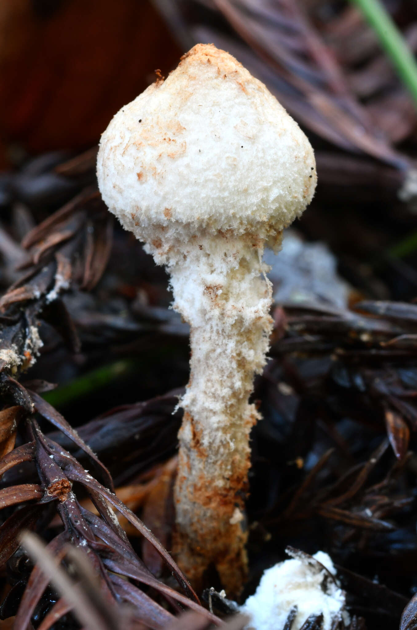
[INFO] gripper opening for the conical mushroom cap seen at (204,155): 1.5 centimeters.
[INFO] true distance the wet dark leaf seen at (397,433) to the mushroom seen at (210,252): 2.6 centimeters.
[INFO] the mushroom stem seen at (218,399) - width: 0.6 centimeters.
